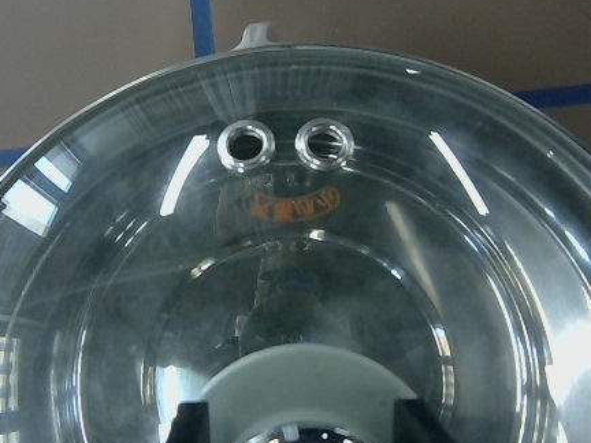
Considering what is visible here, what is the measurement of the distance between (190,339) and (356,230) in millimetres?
86

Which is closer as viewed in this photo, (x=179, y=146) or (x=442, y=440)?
(x=442, y=440)

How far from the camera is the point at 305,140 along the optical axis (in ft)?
0.72

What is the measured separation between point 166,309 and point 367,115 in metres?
0.12

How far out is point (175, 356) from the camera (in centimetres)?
27.3

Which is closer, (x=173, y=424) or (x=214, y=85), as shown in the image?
(x=173, y=424)

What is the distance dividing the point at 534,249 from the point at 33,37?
0.875 feet

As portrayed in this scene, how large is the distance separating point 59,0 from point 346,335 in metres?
0.23

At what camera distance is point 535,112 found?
18.9 cm

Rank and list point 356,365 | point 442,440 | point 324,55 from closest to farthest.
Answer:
point 442,440 → point 356,365 → point 324,55

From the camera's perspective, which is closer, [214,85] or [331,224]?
[214,85]

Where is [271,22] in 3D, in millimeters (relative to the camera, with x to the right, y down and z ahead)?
(-12, -104, 326)

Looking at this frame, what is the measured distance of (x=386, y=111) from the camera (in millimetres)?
202

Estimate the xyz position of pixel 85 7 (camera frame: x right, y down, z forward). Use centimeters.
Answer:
(-11.1, -11.3, 32.5)

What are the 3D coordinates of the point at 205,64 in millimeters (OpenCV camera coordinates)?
(-28, -49, 193)

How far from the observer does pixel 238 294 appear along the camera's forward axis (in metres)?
0.28

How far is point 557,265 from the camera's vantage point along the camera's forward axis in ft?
0.68

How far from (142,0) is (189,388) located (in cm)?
19.9

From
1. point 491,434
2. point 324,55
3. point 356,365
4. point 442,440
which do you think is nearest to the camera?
point 442,440

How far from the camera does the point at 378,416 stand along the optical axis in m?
0.16

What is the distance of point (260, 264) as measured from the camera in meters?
0.28

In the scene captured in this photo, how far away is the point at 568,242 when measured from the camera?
201mm

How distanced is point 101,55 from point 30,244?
159 mm
